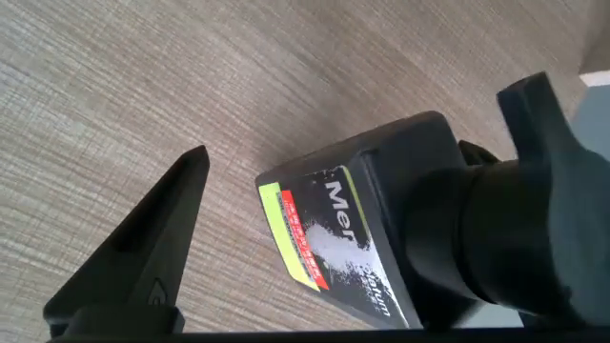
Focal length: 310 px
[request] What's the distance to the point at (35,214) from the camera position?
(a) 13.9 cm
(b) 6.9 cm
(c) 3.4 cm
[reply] a
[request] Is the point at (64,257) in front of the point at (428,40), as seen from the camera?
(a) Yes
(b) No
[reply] a
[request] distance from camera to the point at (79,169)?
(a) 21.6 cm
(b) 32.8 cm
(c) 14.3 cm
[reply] c
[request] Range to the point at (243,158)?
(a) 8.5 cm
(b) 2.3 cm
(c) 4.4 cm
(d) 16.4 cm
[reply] d
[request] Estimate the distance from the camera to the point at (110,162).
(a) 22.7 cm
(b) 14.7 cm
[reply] b
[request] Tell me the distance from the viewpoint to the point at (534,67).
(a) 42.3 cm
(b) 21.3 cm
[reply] b
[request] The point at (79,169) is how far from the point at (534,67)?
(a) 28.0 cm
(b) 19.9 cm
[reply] a
